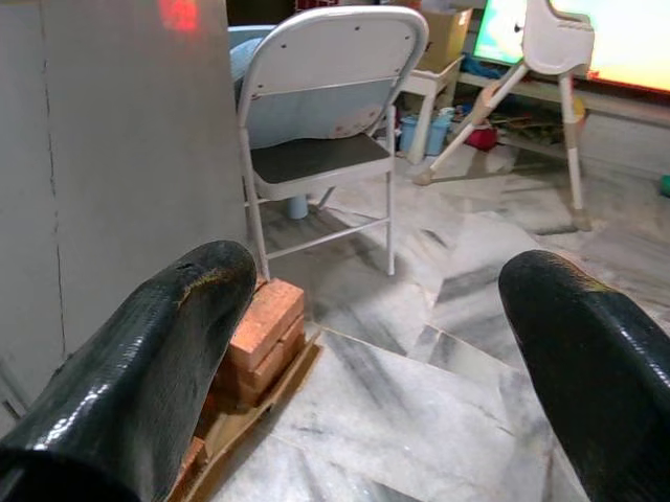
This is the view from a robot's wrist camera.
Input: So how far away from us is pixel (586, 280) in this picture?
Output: roughly 8.0cm
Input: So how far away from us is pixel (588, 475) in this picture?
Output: roughly 7.2cm
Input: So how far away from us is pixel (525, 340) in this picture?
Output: roughly 9.3cm
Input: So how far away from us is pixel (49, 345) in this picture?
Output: roughly 44.7cm
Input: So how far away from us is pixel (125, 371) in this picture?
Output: roughly 5.7cm
